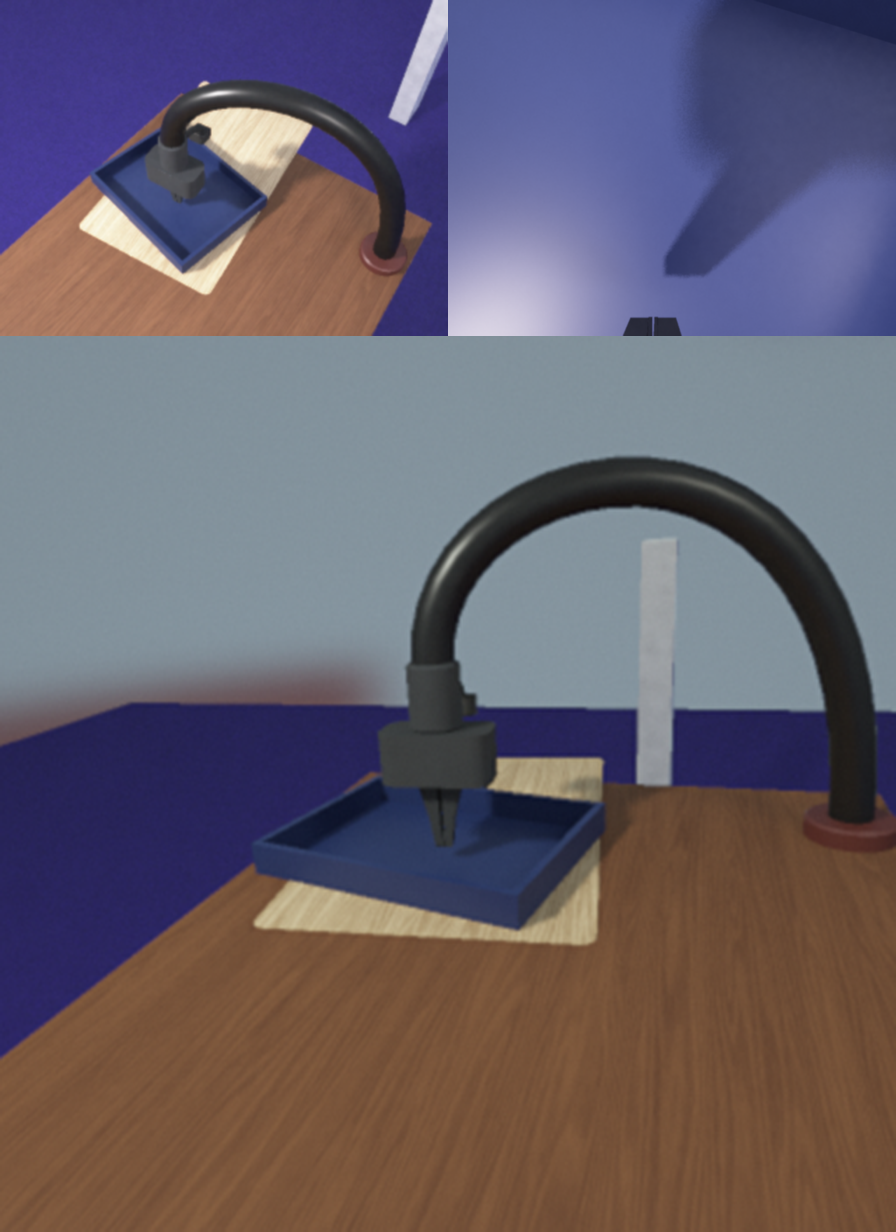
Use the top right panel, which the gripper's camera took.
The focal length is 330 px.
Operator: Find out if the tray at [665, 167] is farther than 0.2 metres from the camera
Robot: No
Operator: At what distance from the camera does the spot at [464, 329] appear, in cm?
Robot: 14.4 centimetres
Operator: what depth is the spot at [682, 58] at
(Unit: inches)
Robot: 5.0 inches
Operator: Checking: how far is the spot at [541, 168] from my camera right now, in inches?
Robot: 5.2 inches
